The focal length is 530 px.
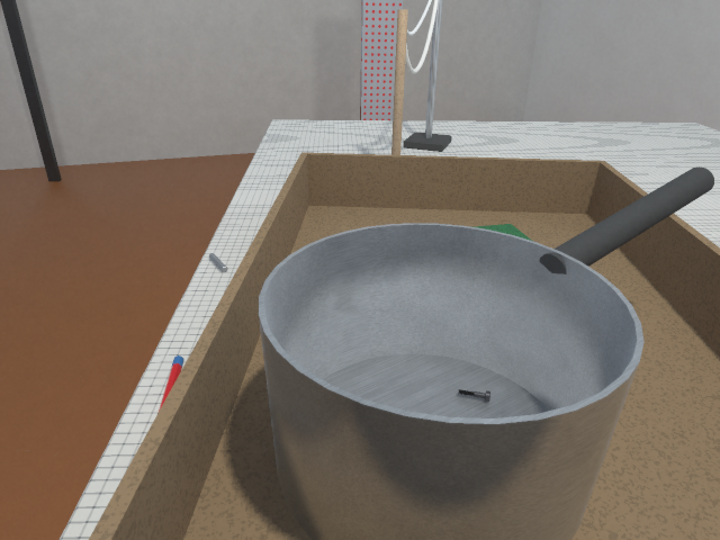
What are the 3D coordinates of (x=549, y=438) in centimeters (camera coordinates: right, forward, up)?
(7.6, 21.1, -6.7)

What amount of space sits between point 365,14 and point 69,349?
1460 mm

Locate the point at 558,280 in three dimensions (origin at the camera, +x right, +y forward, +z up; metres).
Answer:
(0.129, 0.340, -0.007)

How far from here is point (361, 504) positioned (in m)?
0.238

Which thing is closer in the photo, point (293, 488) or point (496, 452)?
point (496, 452)

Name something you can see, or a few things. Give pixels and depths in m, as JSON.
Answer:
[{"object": "pot", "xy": [439, 342], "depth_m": 0.416}]

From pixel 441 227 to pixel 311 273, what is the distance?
3.93 inches

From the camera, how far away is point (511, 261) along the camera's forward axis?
0.364m

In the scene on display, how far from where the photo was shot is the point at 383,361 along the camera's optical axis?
1.356 ft

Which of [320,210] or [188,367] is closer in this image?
[188,367]

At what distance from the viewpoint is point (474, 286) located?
0.387m

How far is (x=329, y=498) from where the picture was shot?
0.823ft

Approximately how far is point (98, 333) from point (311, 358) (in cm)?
164.6

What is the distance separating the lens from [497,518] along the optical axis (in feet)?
0.752

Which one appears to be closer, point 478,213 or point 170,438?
point 170,438

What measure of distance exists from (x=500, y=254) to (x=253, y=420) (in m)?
0.205

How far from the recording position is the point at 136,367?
1618 mm

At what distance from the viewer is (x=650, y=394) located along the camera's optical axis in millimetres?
390
